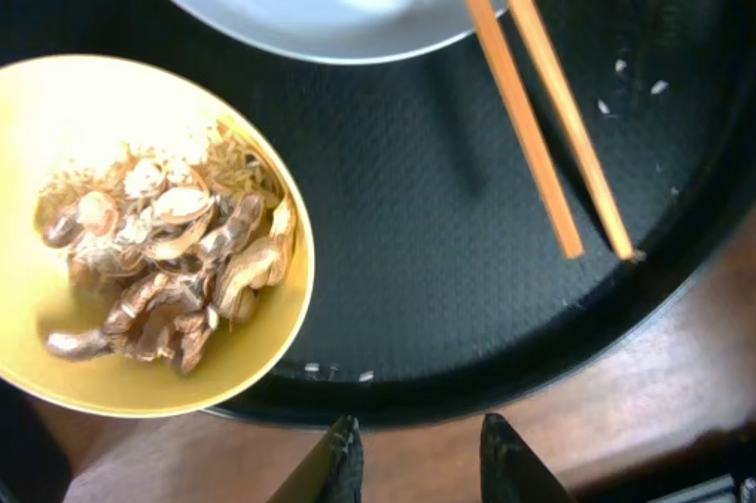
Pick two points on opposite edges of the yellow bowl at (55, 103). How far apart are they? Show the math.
Real size ~ 11.9 cm
Edge pixels: (130, 63), (130, 415)
Size in pixels = 415 - 63 = 352 px
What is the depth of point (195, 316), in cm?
18.3
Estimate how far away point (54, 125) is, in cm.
15.1
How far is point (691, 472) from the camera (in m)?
0.286
